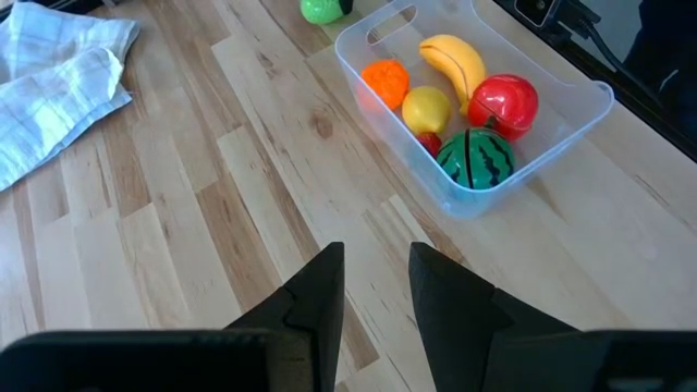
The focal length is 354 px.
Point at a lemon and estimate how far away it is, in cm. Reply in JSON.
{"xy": [426, 107], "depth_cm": 31.3}
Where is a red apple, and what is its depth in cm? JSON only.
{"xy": [504, 106], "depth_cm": 29.7}
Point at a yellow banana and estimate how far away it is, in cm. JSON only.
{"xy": [455, 63], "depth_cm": 33.0}
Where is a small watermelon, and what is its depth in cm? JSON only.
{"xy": [477, 160], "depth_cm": 27.7}
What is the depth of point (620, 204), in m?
0.30
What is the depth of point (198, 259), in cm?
33.4
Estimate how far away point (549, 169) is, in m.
0.32
